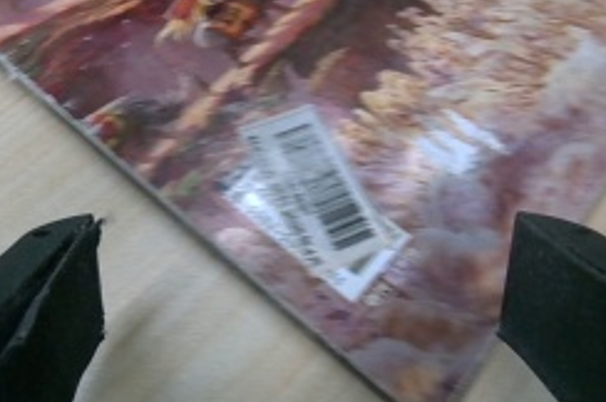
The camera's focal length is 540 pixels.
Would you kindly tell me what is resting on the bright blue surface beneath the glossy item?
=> The surface beneath the glossy item is actually a pale, light wood colour, not bright blue.
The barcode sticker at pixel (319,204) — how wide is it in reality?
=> 1.9 centimetres.
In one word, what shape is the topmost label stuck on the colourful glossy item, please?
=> Rectangular
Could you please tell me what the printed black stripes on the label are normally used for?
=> Scanning to identify a product
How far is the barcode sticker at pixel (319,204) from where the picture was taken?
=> 11.6 centimetres.
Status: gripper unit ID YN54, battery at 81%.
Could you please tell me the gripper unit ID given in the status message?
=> YN54
